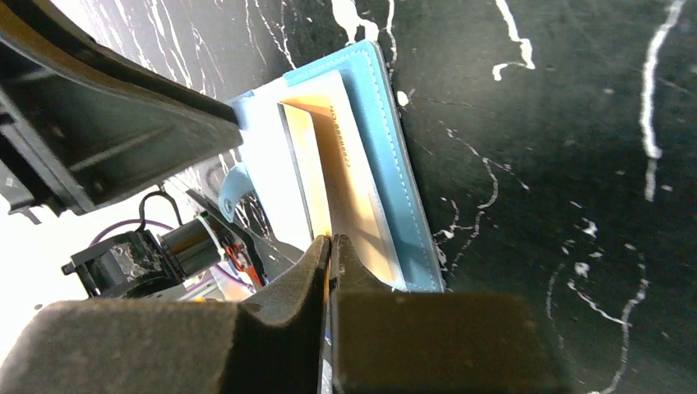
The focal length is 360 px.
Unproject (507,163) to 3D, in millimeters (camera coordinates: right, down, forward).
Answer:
(44, -10, 99)

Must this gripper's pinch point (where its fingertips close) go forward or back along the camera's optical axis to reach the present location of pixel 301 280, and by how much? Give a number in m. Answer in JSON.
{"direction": "back", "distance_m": 0.057}

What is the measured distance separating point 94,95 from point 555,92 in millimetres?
173

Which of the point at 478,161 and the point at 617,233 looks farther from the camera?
the point at 478,161

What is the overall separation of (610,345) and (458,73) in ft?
0.291

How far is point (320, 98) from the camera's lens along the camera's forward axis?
14.6 cm

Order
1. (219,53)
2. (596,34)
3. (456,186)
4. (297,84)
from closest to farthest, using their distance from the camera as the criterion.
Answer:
(596,34) < (456,186) < (297,84) < (219,53)

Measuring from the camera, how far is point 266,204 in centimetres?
23.5

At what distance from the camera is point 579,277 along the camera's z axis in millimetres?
98

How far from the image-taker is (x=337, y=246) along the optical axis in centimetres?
12.6

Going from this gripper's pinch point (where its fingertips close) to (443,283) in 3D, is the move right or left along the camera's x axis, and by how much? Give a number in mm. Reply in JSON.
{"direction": "right", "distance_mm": 47}

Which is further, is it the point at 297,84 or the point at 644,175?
the point at 297,84

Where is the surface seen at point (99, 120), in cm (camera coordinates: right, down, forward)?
(-11.1, -3.6, 15.7)

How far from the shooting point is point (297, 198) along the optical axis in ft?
0.622

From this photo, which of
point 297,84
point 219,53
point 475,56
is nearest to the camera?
point 475,56

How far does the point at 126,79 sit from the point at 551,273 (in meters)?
0.208

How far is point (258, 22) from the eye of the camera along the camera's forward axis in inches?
6.44

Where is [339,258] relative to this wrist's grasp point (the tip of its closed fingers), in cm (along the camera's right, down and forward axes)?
(0.5, 0.0, -3.9)

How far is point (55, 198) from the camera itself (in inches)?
6.17

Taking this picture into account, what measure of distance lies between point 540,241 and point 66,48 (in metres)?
0.220

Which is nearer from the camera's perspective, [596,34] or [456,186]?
[596,34]

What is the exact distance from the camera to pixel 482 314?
1.27 inches

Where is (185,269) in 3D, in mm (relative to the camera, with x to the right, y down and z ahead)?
(-186, 78, 403)

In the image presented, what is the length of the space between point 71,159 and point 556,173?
18.7 cm

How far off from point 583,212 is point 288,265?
256 millimetres

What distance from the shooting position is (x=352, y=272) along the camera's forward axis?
9.8 cm

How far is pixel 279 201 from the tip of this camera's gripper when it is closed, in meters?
0.073
